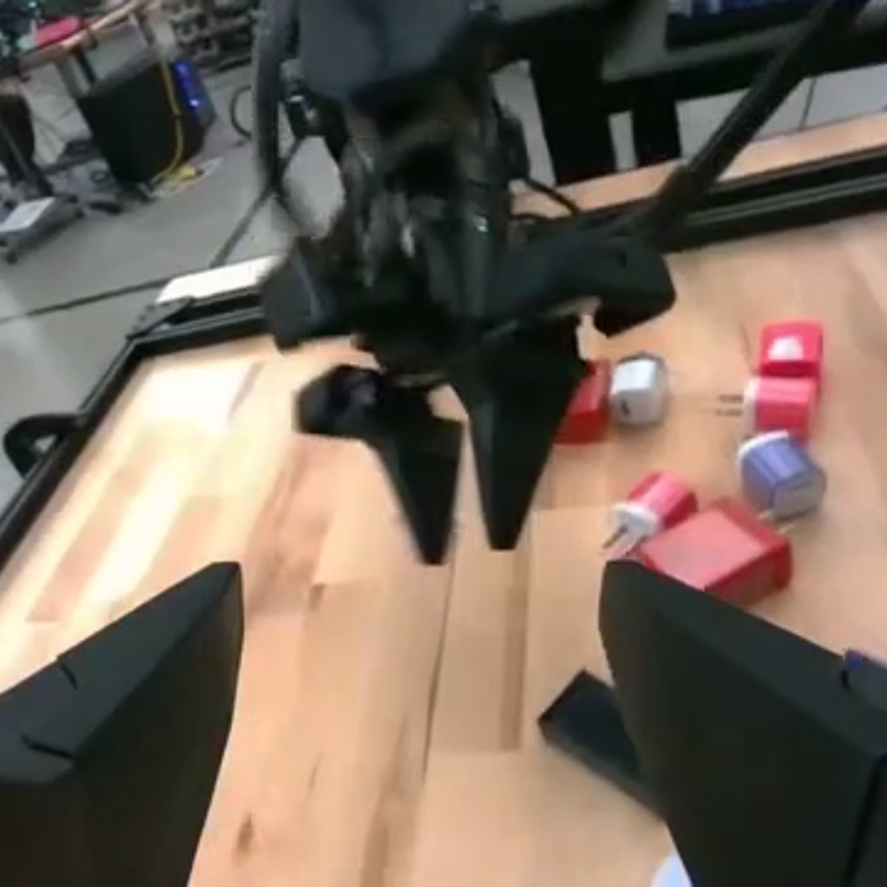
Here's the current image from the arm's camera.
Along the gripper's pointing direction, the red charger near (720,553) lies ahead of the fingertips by 24.0 centimetres.
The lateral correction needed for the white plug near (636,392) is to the right.
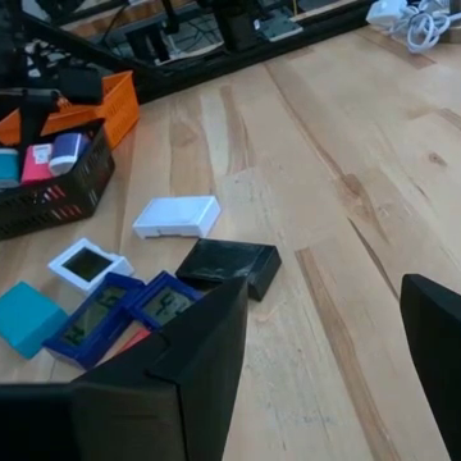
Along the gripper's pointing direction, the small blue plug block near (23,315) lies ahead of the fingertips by 14.6 centimetres.
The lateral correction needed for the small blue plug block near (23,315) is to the left.
